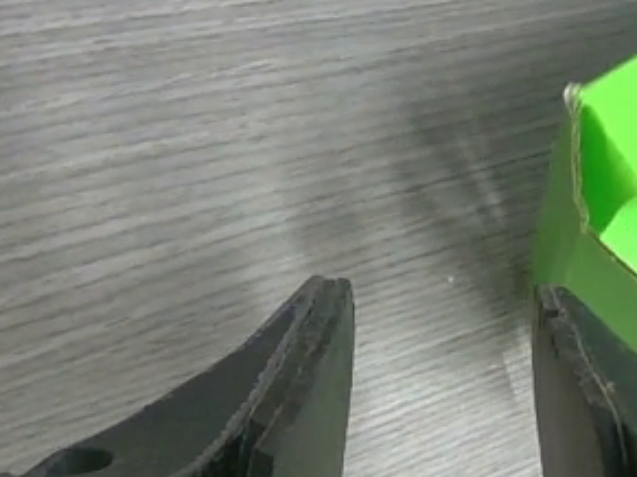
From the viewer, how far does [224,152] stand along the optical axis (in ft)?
0.68

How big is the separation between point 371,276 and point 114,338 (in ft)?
0.20

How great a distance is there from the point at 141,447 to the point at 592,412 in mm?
44

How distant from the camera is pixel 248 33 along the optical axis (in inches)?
8.27

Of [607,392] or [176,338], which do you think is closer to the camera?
[607,392]

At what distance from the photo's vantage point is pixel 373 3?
0.22 m

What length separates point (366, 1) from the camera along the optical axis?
0.22 m

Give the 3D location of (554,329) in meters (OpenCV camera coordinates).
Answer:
(0.032, 0.012, 0.115)

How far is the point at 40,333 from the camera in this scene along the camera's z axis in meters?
0.19

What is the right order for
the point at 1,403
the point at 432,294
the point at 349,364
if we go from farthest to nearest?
the point at 432,294, the point at 1,403, the point at 349,364

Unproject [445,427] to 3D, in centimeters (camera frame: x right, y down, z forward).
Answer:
(3.2, 4.8, 21.8)

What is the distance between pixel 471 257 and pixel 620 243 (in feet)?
0.15

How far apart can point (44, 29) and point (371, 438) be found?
0.12 meters

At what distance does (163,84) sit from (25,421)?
0.08 metres

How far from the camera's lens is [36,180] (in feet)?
0.64

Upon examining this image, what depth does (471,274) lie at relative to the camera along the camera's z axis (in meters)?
0.22

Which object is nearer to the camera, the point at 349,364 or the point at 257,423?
the point at 257,423

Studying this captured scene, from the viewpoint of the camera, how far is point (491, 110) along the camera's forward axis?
0.23 m

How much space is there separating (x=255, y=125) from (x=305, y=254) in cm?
3.3

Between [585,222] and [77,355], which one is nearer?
[585,222]

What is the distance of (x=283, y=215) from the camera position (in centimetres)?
21.0

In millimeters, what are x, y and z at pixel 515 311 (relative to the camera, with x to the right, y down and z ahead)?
(53, 20, 227)

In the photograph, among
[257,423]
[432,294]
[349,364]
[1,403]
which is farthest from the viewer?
[432,294]
